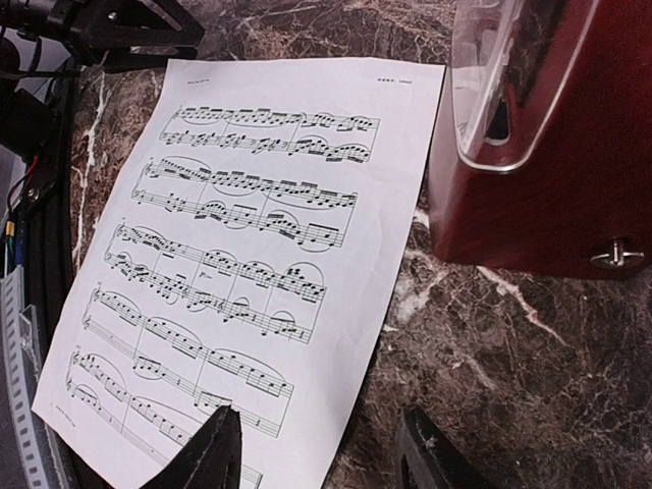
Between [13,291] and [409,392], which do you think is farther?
[13,291]

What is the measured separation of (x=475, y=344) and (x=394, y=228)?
0.061 meters

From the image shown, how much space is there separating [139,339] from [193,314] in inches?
1.63

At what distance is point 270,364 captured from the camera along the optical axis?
150 mm

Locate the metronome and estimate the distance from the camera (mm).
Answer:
[550, 132], 62 mm

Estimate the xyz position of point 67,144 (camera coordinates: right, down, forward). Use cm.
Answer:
(-25.1, -10.2, 28.1)

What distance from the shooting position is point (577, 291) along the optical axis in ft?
0.389

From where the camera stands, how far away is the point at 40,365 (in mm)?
196

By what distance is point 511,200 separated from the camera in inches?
3.45

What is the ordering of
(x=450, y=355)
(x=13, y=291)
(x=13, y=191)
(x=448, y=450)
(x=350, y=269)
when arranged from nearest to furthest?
(x=448, y=450), (x=450, y=355), (x=350, y=269), (x=13, y=291), (x=13, y=191)

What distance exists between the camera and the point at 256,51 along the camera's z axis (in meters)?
0.228

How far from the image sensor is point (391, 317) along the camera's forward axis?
0.464ft

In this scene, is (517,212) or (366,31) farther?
(366,31)

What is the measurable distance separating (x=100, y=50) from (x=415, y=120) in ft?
0.737

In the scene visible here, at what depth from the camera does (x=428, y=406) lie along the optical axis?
125 mm

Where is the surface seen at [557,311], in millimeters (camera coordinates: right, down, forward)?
(100, 27, 119)

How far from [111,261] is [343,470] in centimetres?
18.5

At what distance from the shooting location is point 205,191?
0.640 ft
